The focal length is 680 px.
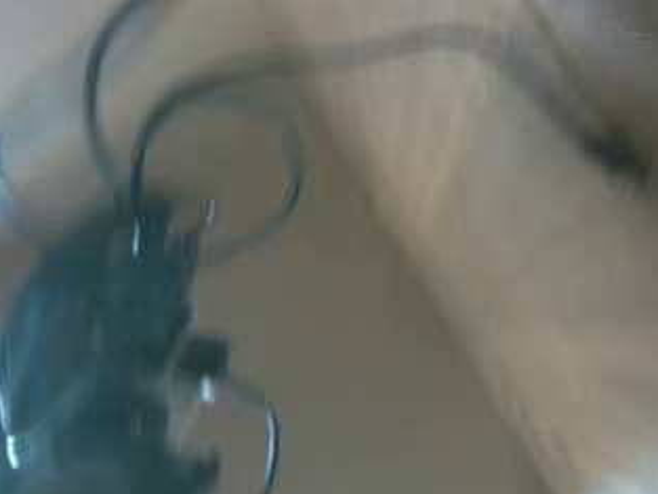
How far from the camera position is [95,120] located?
96.7cm

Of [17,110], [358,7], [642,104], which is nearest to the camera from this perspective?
[642,104]

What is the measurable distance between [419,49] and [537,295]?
0.554ft

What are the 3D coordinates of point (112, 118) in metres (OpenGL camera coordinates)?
(-0.282, 0.172, -0.979)

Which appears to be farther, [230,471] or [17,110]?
[230,471]

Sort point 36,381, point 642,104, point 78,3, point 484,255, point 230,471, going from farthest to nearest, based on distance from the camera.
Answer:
point 230,471, point 78,3, point 484,255, point 36,381, point 642,104

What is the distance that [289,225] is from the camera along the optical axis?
39.27 inches

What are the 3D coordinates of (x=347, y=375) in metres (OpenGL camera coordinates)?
(0.030, -0.178, -0.958)

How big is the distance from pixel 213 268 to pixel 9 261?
0.287m

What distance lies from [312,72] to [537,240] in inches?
19.06

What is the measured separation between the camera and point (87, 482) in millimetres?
92

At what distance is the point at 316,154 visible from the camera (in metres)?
1.004

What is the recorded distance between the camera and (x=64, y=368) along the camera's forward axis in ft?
0.832

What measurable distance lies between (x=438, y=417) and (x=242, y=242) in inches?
14.49

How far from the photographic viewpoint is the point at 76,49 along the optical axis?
82.4 centimetres

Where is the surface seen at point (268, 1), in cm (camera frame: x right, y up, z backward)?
(-6.3, 27.0, -76.9)

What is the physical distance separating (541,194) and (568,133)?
6.7 cm

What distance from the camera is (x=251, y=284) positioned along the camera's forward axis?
99.4 centimetres

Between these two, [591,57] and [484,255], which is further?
[484,255]

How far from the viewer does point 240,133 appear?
102.4cm

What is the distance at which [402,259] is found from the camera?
3.167ft

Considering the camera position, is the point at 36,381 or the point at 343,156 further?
the point at 343,156

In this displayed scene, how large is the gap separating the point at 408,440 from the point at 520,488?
17.0cm
